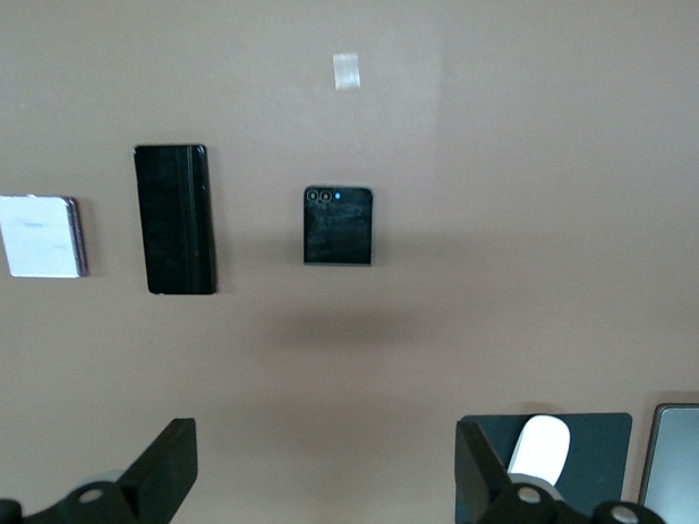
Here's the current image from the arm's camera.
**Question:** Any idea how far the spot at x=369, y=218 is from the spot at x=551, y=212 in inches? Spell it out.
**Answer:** seven inches

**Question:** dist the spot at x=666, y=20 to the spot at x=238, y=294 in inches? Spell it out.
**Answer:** twenty inches

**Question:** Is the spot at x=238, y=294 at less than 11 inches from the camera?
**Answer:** no

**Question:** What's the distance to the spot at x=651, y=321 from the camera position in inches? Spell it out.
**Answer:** nineteen inches

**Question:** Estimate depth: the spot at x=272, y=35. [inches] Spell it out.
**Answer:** seventeen inches

